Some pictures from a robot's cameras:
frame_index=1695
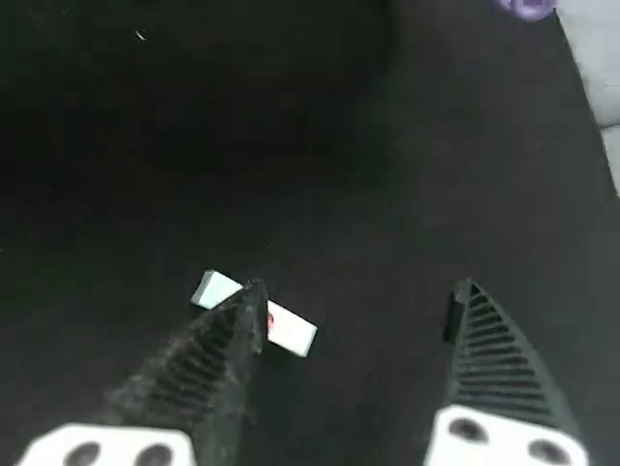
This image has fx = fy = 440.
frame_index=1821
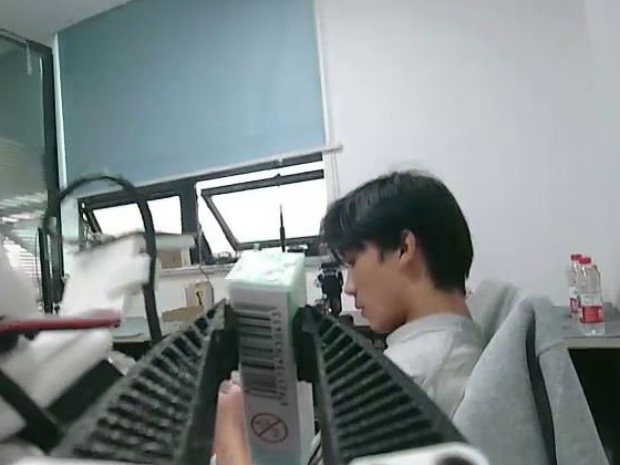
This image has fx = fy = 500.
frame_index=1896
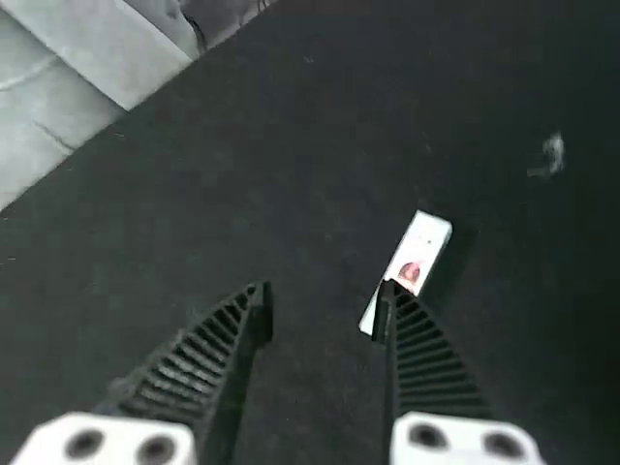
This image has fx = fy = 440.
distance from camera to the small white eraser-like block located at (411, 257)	21.5 cm
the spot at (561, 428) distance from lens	17.9 cm
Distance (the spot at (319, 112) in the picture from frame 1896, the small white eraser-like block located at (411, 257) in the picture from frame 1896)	10.6 cm
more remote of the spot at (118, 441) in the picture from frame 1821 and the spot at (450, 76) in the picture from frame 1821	The spot at (450, 76) in the picture from frame 1821
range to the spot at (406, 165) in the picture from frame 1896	23.3 cm
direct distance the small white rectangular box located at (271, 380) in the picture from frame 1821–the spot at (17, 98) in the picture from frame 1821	343.1 cm
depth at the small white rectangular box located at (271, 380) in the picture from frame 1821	13.8 cm
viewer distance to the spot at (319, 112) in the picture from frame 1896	26.1 cm
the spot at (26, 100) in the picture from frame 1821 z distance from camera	302.2 cm
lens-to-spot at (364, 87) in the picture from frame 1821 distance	217.5 cm
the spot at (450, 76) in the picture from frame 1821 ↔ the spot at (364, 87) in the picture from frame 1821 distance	36.6 cm
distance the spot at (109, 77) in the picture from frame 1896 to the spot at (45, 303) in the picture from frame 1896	19.6 cm
